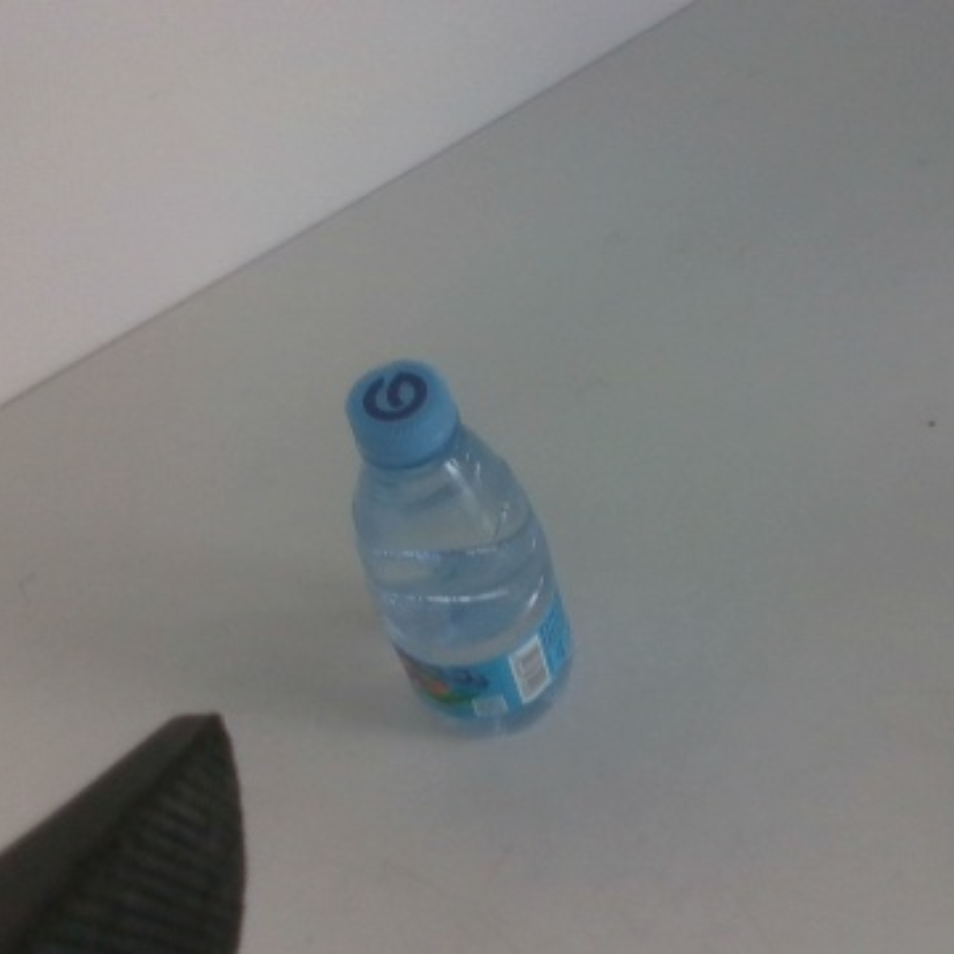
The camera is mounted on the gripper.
required jaw opening for the bottle (cm): 5.8
